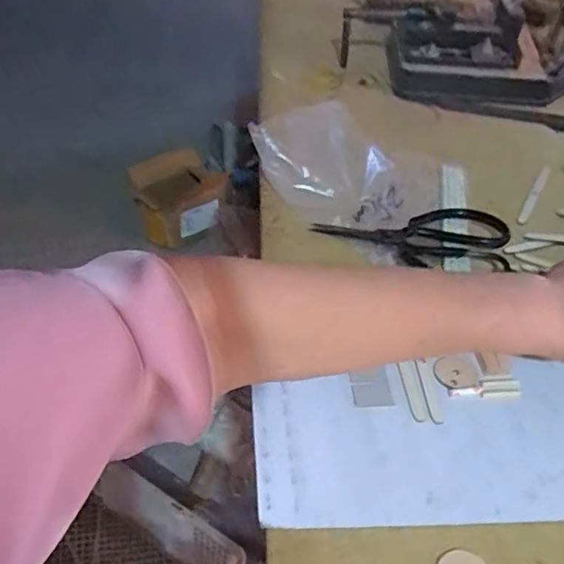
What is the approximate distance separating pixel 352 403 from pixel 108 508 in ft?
2.692

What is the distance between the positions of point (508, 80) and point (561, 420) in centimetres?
54.9

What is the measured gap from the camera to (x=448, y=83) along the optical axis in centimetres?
87.1

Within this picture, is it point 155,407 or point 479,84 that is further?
point 479,84

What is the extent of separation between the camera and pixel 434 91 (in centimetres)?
87.1

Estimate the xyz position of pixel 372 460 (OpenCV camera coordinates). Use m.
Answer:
(0.066, 0.132, 0.413)

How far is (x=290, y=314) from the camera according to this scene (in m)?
0.325

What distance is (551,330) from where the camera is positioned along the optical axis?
0.389m

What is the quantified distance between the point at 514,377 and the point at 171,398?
0.311 m

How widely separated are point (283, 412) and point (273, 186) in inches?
11.59

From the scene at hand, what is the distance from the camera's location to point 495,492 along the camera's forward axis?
39.5 cm

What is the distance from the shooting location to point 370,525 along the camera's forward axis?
37.0 cm

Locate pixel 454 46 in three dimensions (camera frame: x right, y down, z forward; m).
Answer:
(0.227, -0.301, 0.866)

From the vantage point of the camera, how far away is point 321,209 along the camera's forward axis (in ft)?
2.108

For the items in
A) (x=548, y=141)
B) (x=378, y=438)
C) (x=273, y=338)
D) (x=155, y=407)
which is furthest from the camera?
(x=548, y=141)

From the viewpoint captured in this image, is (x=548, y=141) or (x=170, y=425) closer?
(x=170, y=425)

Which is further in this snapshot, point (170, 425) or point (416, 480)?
point (416, 480)

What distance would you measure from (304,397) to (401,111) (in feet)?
1.722

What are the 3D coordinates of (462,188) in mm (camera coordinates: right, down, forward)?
(197, -95, 690)

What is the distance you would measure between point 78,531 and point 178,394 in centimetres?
95.8

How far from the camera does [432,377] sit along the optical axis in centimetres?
47.3

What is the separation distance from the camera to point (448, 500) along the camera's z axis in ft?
1.279

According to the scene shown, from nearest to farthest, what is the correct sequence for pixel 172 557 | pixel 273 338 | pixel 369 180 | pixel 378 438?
pixel 273 338 → pixel 378 438 → pixel 369 180 → pixel 172 557
